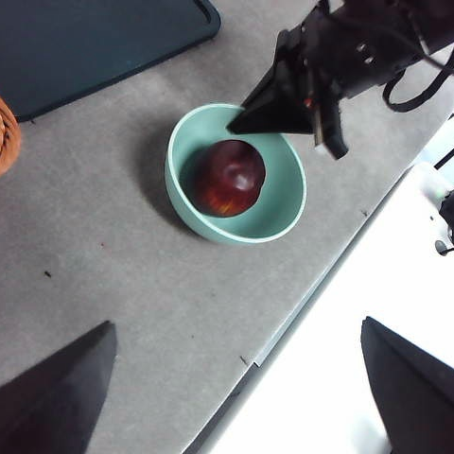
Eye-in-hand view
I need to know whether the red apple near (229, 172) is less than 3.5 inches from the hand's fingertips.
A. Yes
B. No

B

